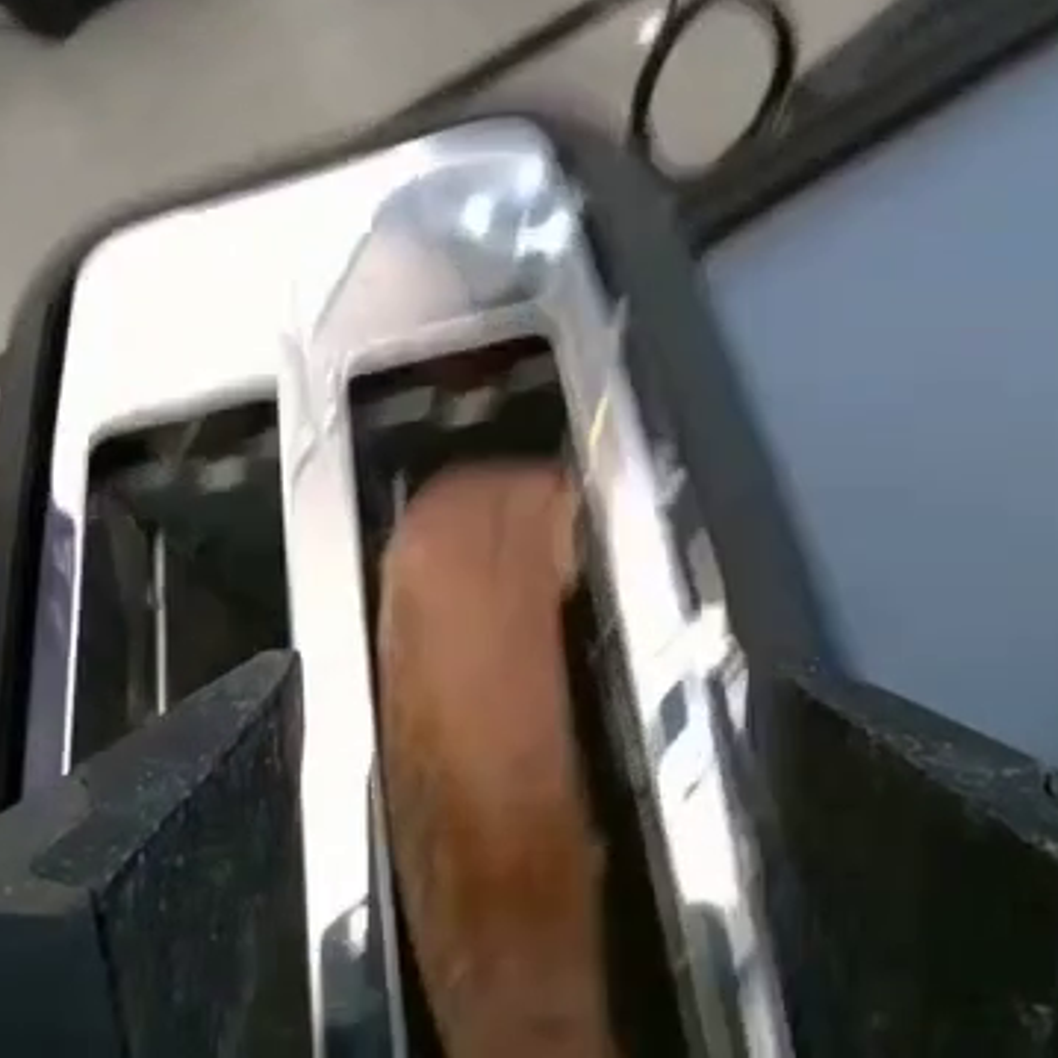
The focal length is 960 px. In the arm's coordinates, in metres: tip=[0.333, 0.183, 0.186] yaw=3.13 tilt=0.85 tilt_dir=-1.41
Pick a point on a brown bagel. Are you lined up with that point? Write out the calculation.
Brown bagel: at (487, 691)
Going straight down, the gripper lands at: (543, 717)
Error right in the picture ≈ -0.006 m
Error up in the picture ≈ 0.003 m
Picture right, in the arm's axes = (cos(yaw), sin(yaw)) = (cos(3.13), sin(3.13)) = (-1.000, 0.012)
Picture up, in the arm's axes = (-sin(yaw), cos(yaw)) = (-0.012, -1.000)
Move = error right × picture right + error up × picture up = -0.006 × (-1.000, 0.012) + 0.003 × (-0.012, -1.000) = (0.006, -0.003) m
Target = tip + move = (0.333, 0.183) + (0.006, -0.003) = (0.339, 0.180) m
Length of the move = √(0.006² + (-0.003)²) = 0.007 m
Lined up (within 0.02 m)? 0.007 < 0.02, so yes
